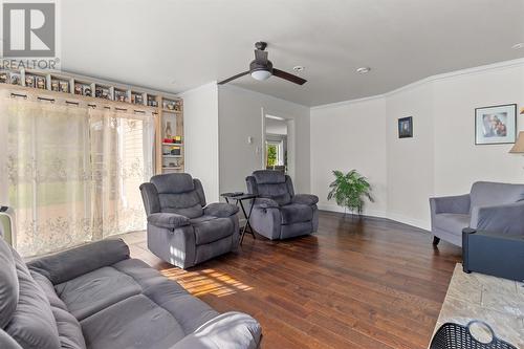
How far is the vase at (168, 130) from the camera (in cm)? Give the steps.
Opposite edges: (168, 121), (168, 138)
Physical span ≈ 32.4 cm
Span in the image = 138 − 121 = 17 px
Focal length ≈ 260 px
Depth = focal length × physical span ÷ span in the image = 260 × 32.4 ÷ 17 = 495.5 cm
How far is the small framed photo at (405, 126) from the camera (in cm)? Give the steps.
Opposite edges: (405, 116), (405, 138)
Physical span ≈ 38.6 cm
Span in the image = 138 − 116 = 22 px
Depth = focal length × physical span ÷ span in the image = 260 × 38.6 ÷ 22 = 456.2 cm
